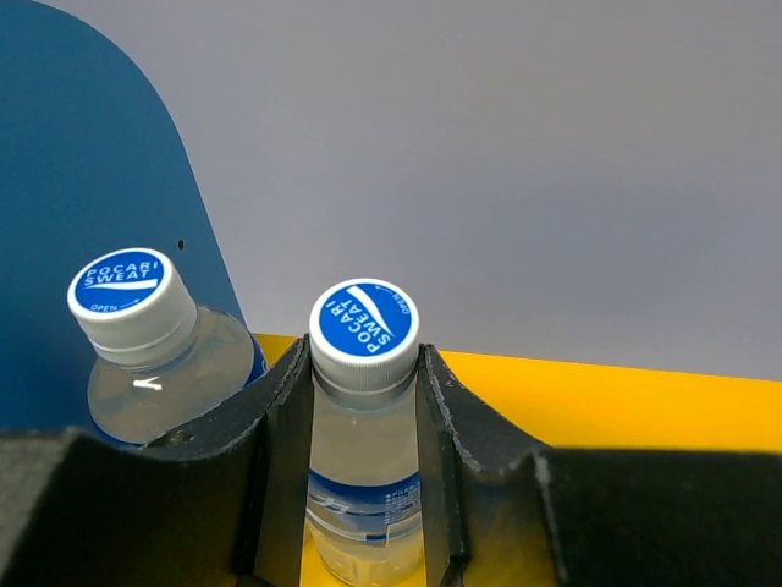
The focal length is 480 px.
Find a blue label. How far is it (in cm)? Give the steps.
Position in the image: (364, 317)
Edge pixels: (320, 319), (411, 319)
Size in the image = 411 - 320 = 91 px
Actual size ≈ 2.4 cm
Distance = focal length * actual size / size in the image = 480 * 2.4 / 91 = 12.7 cm
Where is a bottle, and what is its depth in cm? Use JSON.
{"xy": [175, 357], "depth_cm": 14.5}
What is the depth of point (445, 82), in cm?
29.8
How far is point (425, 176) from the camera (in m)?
0.346
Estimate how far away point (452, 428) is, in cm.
8.2
